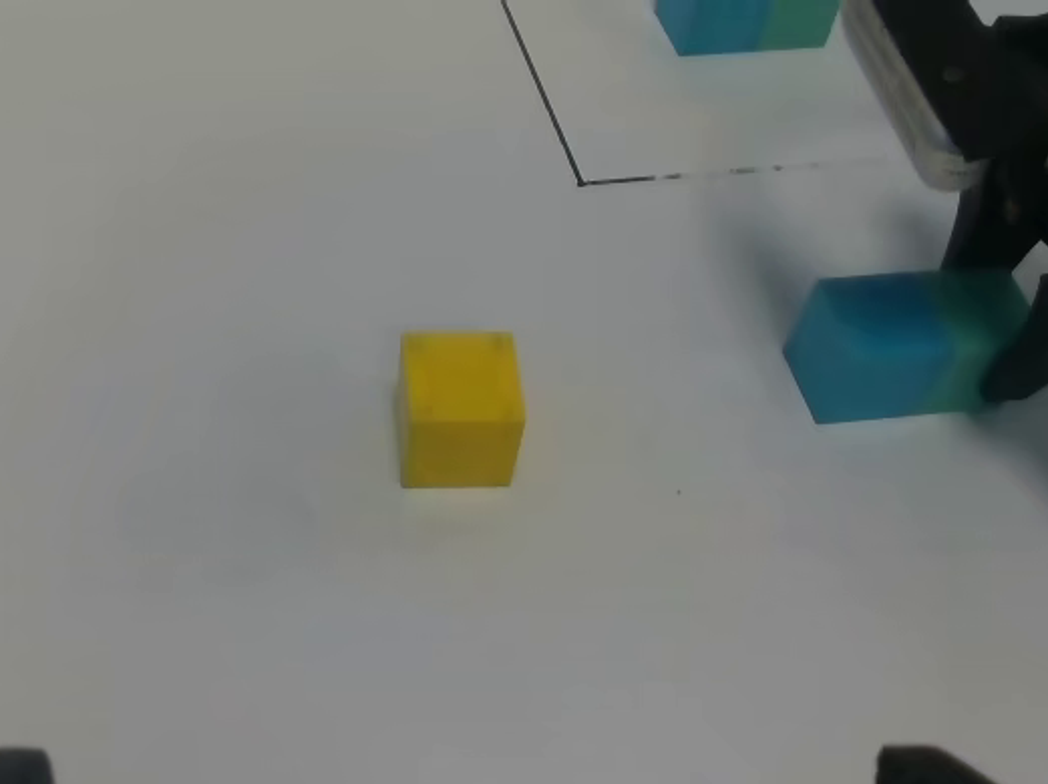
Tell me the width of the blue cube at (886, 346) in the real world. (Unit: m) 0.053 m
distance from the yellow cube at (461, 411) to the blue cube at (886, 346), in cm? 16.1 cm
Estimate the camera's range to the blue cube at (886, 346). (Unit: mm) 447 mm
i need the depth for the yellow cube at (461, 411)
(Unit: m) 0.411 m
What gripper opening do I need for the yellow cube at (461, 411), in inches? 1.7 in
